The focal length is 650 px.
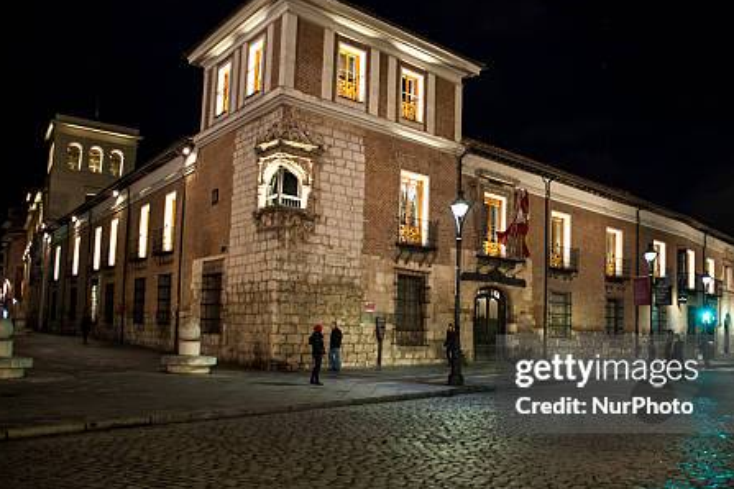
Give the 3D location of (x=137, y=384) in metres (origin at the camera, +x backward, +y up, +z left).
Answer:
(-14.69, -3.15, 5.14)

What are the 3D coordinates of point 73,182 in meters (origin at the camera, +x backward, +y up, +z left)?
(-52.46, 4.79, 23.00)

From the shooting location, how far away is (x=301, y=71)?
773 inches

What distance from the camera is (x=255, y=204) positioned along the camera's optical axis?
19888mm

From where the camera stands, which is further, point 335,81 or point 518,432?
point 335,81

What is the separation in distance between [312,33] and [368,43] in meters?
2.18

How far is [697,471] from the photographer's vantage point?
683cm

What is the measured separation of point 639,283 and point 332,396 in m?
18.0

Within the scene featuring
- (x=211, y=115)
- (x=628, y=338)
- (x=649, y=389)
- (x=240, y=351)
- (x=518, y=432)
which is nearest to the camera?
(x=518, y=432)

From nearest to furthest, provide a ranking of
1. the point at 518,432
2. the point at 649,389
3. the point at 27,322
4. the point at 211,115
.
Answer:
the point at 518,432, the point at 649,389, the point at 211,115, the point at 27,322

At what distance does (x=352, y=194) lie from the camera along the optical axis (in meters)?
20.7

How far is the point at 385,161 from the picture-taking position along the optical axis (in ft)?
71.3

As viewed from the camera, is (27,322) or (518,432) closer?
(518,432)

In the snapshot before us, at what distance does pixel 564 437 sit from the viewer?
9.02m

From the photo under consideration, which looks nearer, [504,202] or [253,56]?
[253,56]

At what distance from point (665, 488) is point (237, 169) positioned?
17409 millimetres

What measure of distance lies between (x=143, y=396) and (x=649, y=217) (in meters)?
29.7

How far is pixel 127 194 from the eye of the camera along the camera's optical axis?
32.8m

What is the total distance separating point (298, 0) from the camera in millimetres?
19597

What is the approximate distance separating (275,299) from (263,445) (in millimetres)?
10512

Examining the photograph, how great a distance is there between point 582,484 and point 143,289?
25654 mm

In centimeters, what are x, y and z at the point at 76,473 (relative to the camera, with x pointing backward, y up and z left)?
(-661, -232, 293)

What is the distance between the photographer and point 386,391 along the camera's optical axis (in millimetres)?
14401
